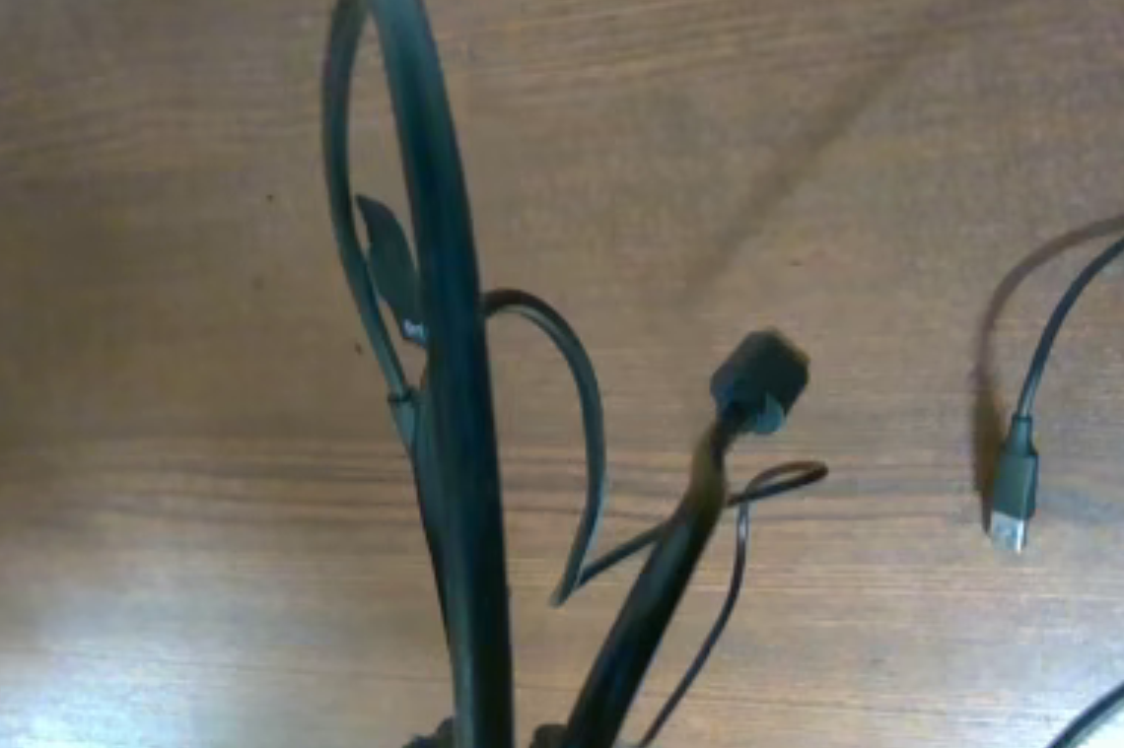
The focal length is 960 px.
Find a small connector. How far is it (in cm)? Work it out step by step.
Pixel: (1016, 474)
Edges: (1005, 547), (1023, 418)
Apparent size = sqrt((1023 - 1005)^2 + (547 - 418)^2) = 130 px
Real size: about 4.7 cm
Distance from the camera = focal length * real size / apparent size = 960 * 4.7 / 130 = 34.7 cm
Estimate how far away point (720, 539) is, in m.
0.377
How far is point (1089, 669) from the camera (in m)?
0.343
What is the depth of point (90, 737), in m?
0.473
